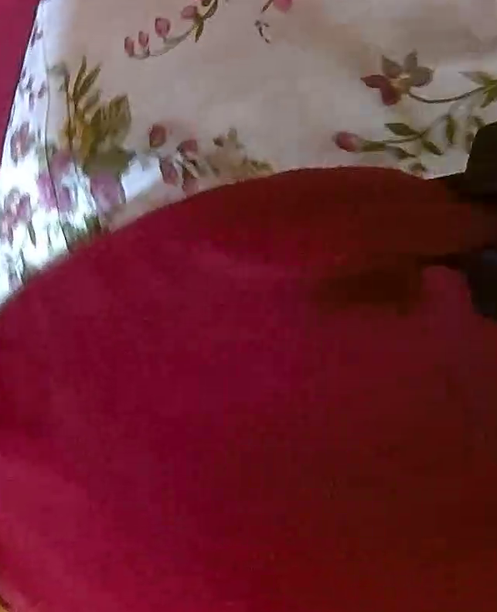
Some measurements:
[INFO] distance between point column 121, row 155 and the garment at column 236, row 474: 118 mm.
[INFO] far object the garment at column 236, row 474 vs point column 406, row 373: The garment at column 236, row 474.
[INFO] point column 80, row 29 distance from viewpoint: 155 mm.
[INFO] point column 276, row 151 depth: 142 mm.
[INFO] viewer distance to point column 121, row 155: 162 mm.
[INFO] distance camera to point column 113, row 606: 207 mm.
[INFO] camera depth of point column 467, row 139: 121 mm.
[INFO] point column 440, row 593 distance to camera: 141 mm.
